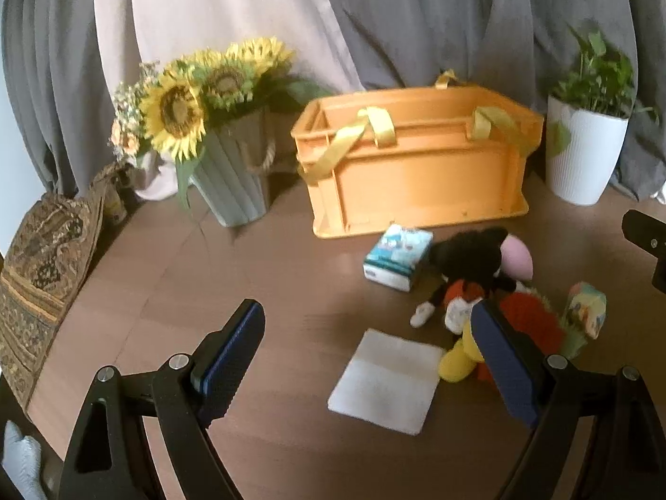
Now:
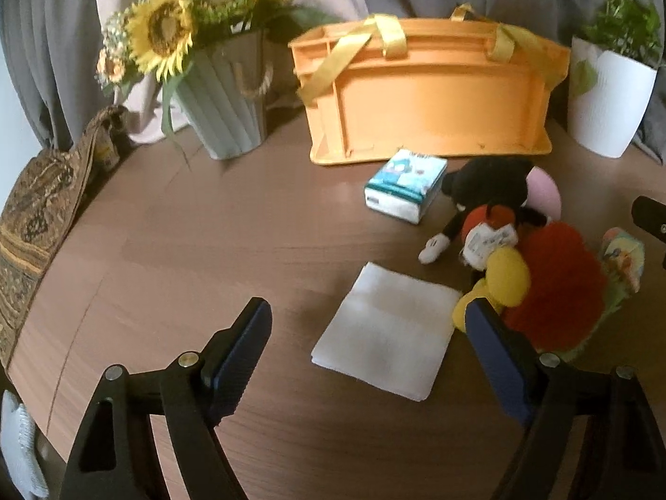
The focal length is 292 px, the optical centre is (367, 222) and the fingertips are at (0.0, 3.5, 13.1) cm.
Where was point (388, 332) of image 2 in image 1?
[387, 384]
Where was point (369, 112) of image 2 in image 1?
[364, 191]
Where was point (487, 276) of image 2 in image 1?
[463, 339]
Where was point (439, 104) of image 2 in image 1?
[426, 181]
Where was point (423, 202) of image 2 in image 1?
[413, 273]
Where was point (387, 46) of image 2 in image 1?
[378, 137]
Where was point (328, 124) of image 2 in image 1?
[328, 202]
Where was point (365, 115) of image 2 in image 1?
[361, 194]
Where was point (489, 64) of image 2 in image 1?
[469, 145]
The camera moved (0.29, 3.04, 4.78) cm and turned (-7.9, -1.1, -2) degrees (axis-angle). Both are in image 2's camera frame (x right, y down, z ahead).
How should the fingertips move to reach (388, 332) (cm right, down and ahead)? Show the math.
Same point in image 1: (387, 384)
Lens distortion: too large to triangulate
Estimated depth ≈ 17.6 cm
Right of the camera ≈ 1.3 cm
Down from the camera ≈ 7.0 cm
From the fingertips = (right, down, depth) − fingertips = (1.3, 7.0, 17.6) − (0.0, 3.5, 13.1) = (1.3, 3.5, 4.5) cm
Is that point where the fingertips would close? no
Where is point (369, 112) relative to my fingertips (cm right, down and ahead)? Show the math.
Same point in image 1: (364, 191)
Lens distortion: too large to triangulate
Estimated depth ≈ 28.1 cm
Right of the camera ≈ 0.2 cm
Down from the camera ≈ -11.2 cm
From the fingertips = (right, down, depth) − fingertips = (0.2, -11.2, 28.1) − (0.0, 3.5, 13.1) = (0.2, -14.7, 15.0) cm
Is that point where the fingertips would close? no
